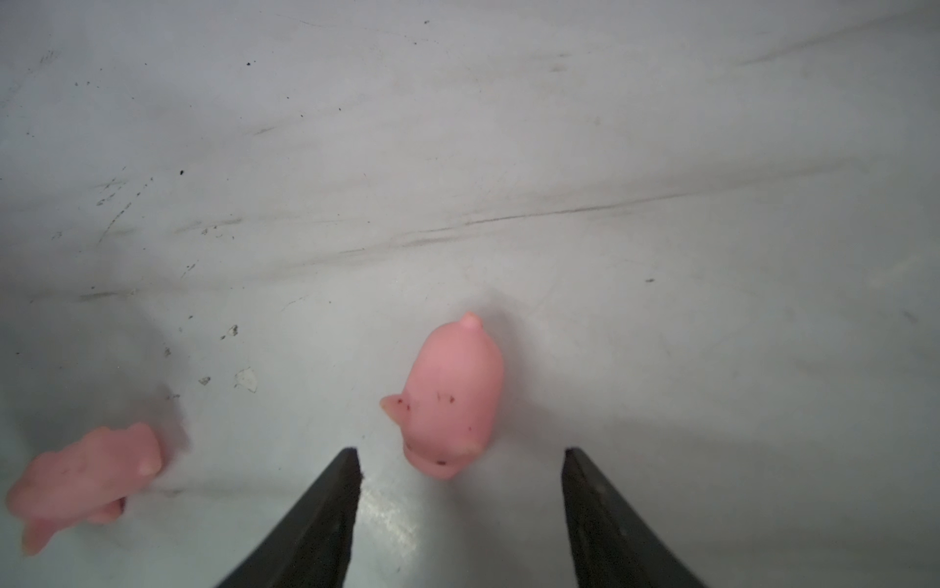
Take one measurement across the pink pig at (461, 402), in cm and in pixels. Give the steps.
True span ~ 3.0 cm
Endpoints: (412, 366), (492, 426)
Apparent span = sqrt((492 - 412)**2 + (426 - 366)**2) = 100 px
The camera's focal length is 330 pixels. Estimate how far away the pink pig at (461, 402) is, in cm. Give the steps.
Depth = focal length * true span / apparent span = 330 * 3.0 / 100 = 9.9 cm
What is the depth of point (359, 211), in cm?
15.4
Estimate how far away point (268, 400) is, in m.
0.139
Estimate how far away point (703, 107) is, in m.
0.129
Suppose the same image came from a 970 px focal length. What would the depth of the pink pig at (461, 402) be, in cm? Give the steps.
Depth = focal length * true span / apparent span = 970 * 3.0 / 100 = 29.1 cm
